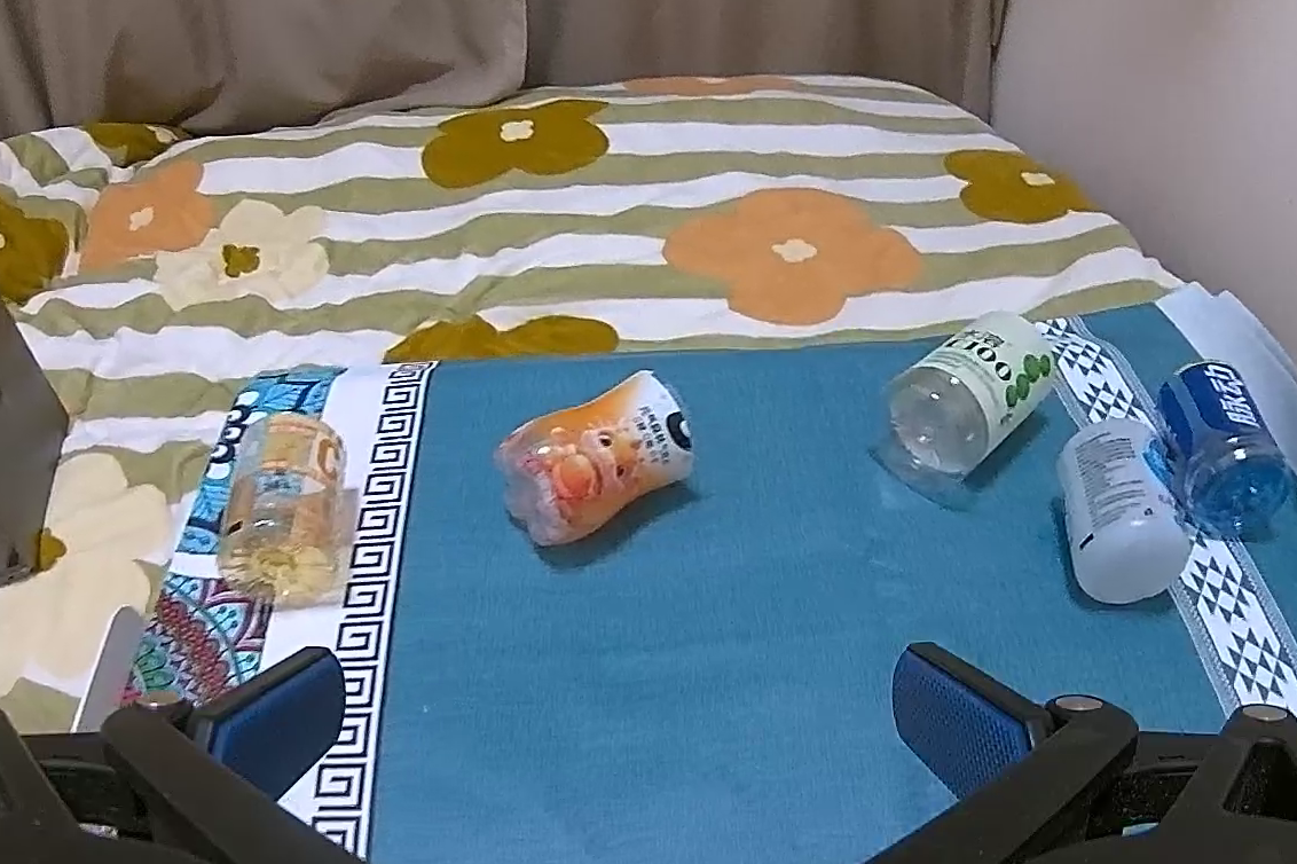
Between the yellow cup near (288, 507) and the blue cup near (1221, 449), which would max() with key set to pixel x return, the blue cup near (1221, 449) or the yellow cup near (288, 507)? the blue cup
Is the claim 'the green-labelled cup near (975, 409) is not on the right side of the photo' correct? no
To touch the orange cup near (597, 457) and then the green-labelled cup near (975, 409), should the gripper travel to the right or left? right
Someone meant to say 'the left one' of the orange cup near (597, 457) and the blue cup near (1221, 449), as the camera sees them, but said 'the right one' by mistake. Which did they intend, the orange cup near (597, 457) or the blue cup near (1221, 449)? the orange cup
Which side of the yellow cup near (288, 507) is the inner side, facing the white cup near (1124, 512), in the image, right or left? right
